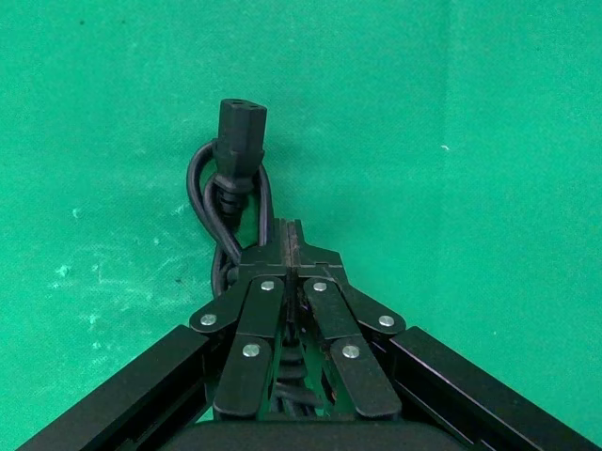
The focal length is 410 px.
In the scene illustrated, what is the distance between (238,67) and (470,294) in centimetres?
17.2

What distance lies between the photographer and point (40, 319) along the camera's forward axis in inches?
7.94

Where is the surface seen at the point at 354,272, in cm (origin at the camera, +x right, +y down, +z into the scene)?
(2.8, 2.5, 22.1)

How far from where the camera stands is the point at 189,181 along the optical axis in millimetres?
193

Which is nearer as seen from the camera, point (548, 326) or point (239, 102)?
point (239, 102)

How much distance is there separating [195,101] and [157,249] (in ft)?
0.26

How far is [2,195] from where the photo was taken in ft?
0.64

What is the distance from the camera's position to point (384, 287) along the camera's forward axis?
22.3cm

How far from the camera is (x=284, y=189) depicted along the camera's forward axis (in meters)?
0.21

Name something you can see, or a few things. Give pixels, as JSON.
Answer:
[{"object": "power cord", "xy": [226, 202]}]

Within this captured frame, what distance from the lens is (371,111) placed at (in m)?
0.22

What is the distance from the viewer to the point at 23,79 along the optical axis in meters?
0.19

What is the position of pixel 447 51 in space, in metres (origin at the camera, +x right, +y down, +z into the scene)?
(0.075, -0.091, 0.220)

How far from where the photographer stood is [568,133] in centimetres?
23.0

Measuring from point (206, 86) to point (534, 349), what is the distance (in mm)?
227

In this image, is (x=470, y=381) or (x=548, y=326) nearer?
(x=470, y=381)

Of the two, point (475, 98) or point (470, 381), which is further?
point (475, 98)
